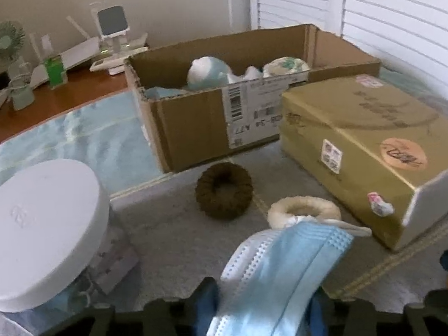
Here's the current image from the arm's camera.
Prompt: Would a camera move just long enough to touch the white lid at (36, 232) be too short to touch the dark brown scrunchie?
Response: Yes.

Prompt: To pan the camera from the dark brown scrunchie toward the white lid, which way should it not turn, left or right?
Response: Right.

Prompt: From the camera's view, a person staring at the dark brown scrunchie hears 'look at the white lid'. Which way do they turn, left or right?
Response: Left.

